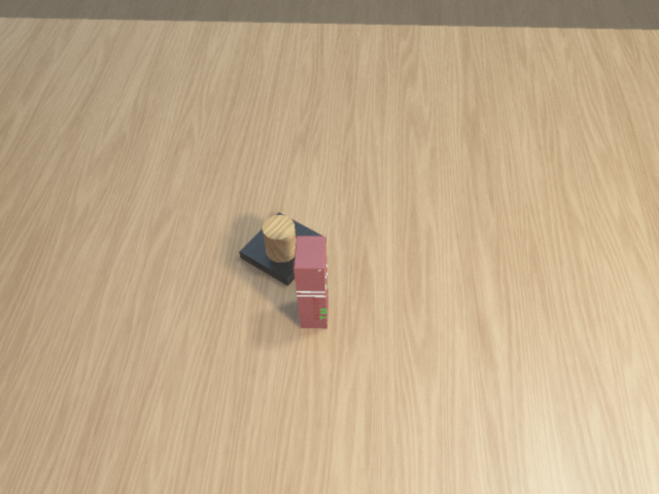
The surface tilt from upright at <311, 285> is 0°.
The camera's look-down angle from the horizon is 52°.
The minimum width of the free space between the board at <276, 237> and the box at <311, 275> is 19 millimetres.
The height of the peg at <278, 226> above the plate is 34 millimetres.
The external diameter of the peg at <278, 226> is 29 millimetres.
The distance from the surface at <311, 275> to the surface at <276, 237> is 84 millimetres.
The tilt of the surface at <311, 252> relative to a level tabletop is 0°.
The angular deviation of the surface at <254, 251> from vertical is 90°.
